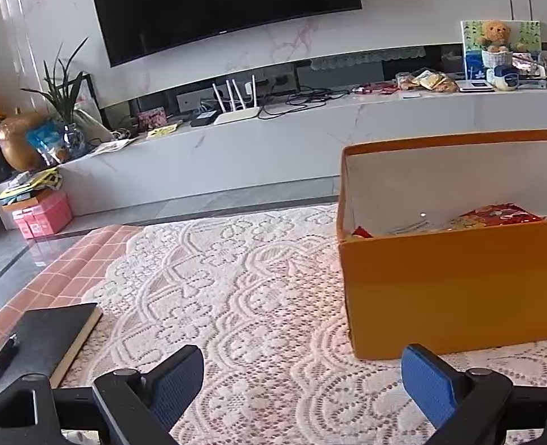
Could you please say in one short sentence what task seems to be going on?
The gripper may be about to put something into or take something out of a box on the table, though the exact task isn't clear.

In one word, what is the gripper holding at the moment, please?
Nothing

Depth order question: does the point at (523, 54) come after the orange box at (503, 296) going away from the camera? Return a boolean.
True

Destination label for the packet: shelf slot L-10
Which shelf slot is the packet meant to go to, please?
Shelf slot L-10

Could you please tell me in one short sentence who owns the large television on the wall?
I'm sorry, but the photo can't show who owns the television.

